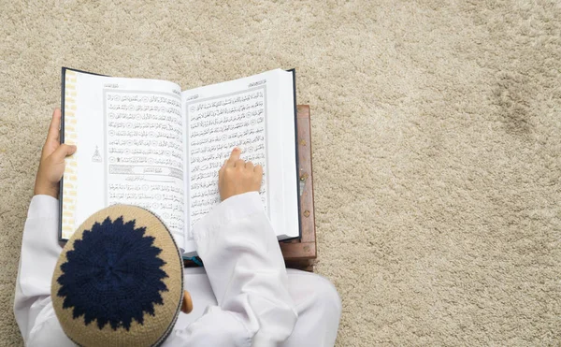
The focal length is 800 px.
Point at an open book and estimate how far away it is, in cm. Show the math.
Location: (176, 148)
Endpoints: (62, 140), (294, 144)
Size in pixels = √((294 - 62)² + (144 - 140)²) = 232 px
Actual size ≈ 33.0 cm
Distance = focal length · actual size / size in pixels = 800 · 33.0 / 232 = 113.8 cm
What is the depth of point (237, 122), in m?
1.149
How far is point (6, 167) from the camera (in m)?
1.357
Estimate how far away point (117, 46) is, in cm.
140.3
